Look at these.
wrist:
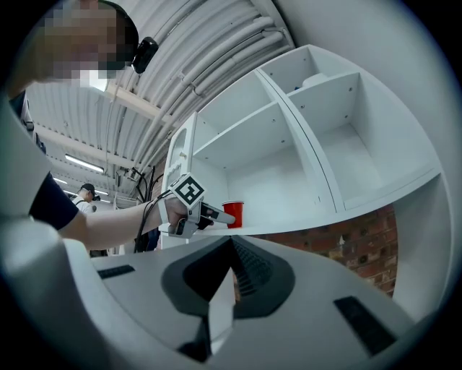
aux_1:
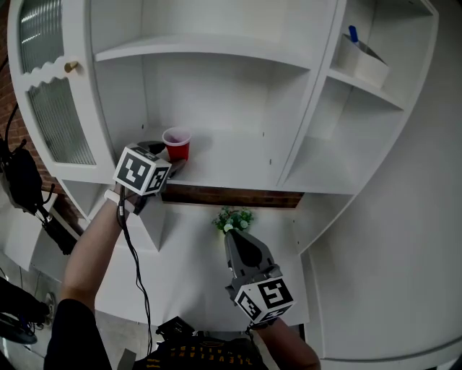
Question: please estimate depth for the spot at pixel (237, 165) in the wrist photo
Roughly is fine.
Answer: Roughly 57 cm.

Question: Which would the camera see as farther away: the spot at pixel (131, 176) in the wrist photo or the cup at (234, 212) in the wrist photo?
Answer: The spot at pixel (131, 176) in the wrist photo.

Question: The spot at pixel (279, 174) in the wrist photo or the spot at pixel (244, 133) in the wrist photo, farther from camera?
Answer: The spot at pixel (279, 174) in the wrist photo.

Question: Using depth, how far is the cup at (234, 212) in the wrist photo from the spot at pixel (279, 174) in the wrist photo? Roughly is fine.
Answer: Roughly 27 cm.

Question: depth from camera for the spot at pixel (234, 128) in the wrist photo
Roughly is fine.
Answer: Roughly 34 cm.

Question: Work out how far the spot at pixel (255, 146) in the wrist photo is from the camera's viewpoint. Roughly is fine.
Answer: Roughly 44 cm.

